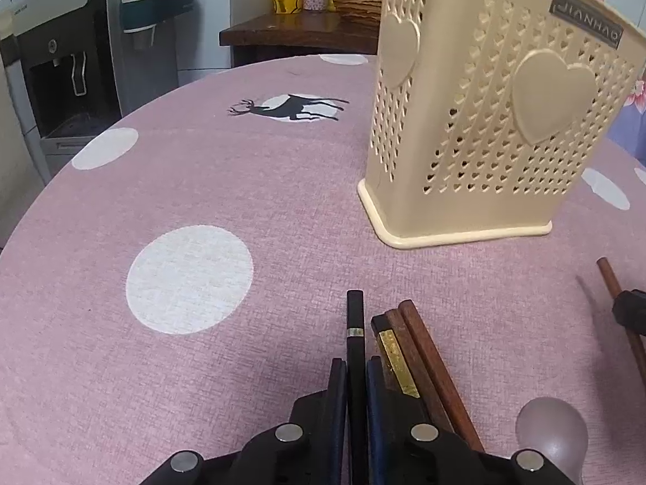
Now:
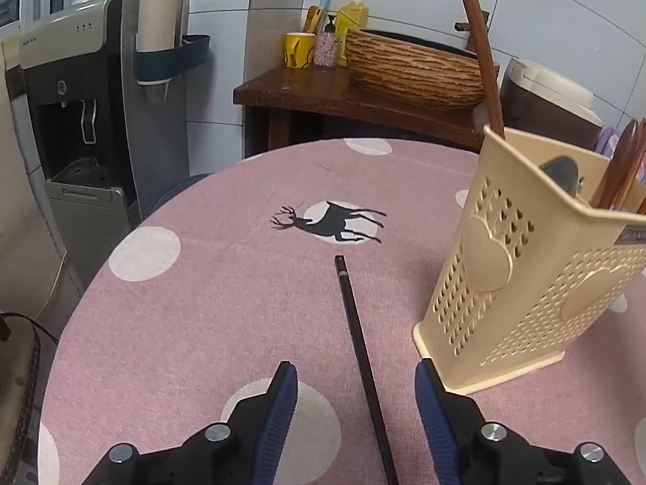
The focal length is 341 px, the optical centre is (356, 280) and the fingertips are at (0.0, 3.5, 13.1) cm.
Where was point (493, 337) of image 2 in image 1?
[422, 132]
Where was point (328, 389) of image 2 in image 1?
[248, 234]
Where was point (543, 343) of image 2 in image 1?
[512, 185]
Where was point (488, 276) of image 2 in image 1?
[403, 60]
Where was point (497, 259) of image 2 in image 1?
[406, 37]
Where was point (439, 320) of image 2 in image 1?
[376, 153]
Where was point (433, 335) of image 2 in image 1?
[373, 175]
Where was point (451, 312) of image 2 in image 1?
[383, 133]
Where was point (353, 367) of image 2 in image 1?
[282, 214]
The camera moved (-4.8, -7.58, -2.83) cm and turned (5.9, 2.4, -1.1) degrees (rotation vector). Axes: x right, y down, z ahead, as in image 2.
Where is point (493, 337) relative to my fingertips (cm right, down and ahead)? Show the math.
Same point in image 1: (422, 132)
Lens distortion: too large to triangulate
Depth by eye ~ 16.6 cm
Right of the camera ~ 7.2 cm
Down from the camera ~ 3.0 cm
From the fingertips = (right, down, depth) - fingertips = (7.2, 3.0, 16.6) - (0.0, 3.5, 13.1) = (7.2, -0.5, 3.5) cm
Between the fingers? no
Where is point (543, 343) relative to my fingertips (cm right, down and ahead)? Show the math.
Same point in image 1: (512, 185)
Lens distortion: too large to triangulate
Depth by eye ~ 20.3 cm
Right of the camera ~ 12.7 cm
Down from the camera ~ 4.2 cm
From the fingertips = (right, down, depth) - fingertips = (12.7, 4.2, 20.3) - (0.0, 3.5, 13.1) = (12.7, 0.7, 7.2) cm
Between the fingers? no
